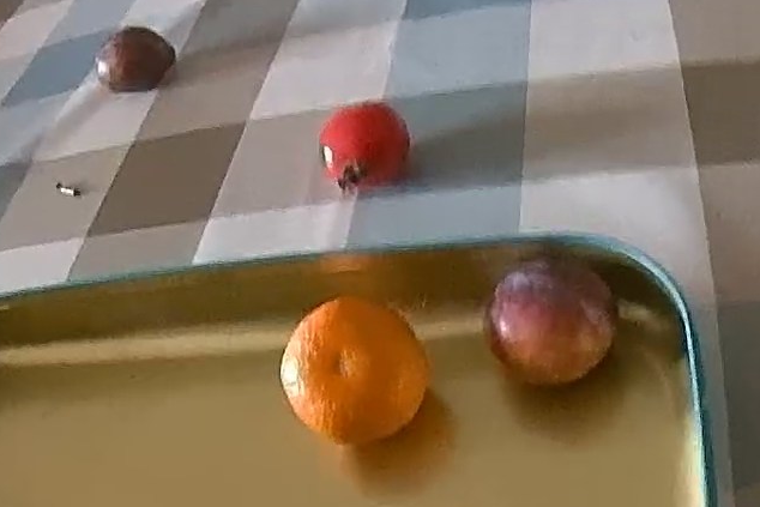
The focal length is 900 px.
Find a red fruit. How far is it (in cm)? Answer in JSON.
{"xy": [365, 138], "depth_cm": 32.2}
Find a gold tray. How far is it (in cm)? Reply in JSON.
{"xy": [106, 441], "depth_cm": 28.4}
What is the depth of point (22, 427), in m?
0.297
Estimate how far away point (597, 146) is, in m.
0.326
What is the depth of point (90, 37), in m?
0.499
